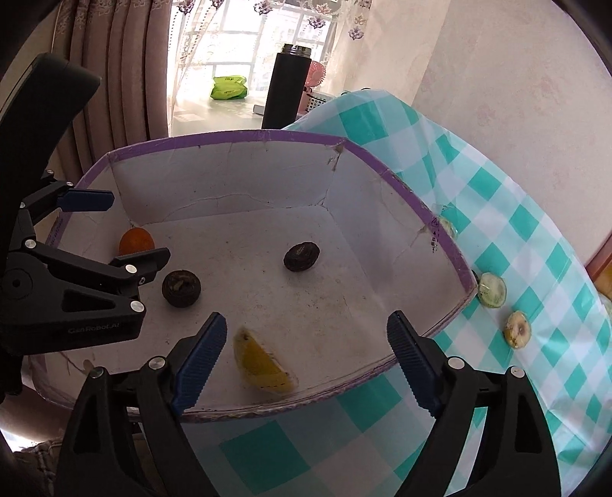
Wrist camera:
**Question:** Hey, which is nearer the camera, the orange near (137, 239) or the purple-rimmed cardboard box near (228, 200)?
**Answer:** The orange.

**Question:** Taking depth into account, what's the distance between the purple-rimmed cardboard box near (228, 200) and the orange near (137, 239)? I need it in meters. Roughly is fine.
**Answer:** 0.13 meters.

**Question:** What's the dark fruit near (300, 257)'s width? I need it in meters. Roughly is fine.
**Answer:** 0.04 meters.

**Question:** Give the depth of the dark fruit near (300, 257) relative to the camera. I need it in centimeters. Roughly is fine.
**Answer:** 25 centimeters.

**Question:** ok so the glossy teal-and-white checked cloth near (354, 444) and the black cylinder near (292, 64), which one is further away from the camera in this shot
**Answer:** The black cylinder.

